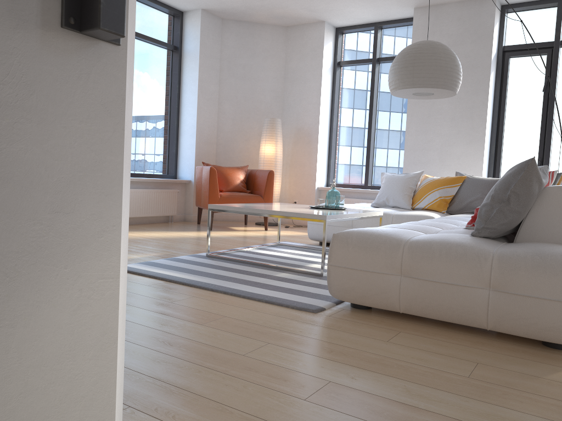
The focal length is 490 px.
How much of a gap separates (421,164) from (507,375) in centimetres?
480

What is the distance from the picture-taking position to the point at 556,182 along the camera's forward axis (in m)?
3.32

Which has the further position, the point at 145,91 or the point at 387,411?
the point at 145,91

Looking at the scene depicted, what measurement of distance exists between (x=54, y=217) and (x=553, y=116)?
628 centimetres

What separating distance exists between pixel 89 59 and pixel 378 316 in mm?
2039

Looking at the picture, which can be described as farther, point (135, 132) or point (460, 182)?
point (135, 132)

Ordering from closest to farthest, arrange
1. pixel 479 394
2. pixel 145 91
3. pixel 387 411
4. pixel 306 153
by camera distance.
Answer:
pixel 387 411
pixel 479 394
pixel 145 91
pixel 306 153

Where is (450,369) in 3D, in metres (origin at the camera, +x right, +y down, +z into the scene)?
(0.64, 0.60, 1.83)

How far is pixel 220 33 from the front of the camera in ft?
23.5

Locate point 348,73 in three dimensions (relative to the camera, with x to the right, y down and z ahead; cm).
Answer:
(103, -207, 736)

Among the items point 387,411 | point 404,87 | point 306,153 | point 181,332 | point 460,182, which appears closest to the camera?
point 387,411

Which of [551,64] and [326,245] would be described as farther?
[551,64]

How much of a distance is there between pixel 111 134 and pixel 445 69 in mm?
3464

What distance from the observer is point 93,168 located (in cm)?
88

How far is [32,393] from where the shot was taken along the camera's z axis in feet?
2.67

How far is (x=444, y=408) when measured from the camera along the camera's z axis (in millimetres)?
1508

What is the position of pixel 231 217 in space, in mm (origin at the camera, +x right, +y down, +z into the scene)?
(-756, 113, 7406)

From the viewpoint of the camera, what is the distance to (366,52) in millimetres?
7201

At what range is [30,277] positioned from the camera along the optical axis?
2.61 ft

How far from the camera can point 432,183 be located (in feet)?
16.8

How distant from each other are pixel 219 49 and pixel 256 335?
232 inches

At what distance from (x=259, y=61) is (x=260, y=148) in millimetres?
1391

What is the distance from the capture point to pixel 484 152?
592cm
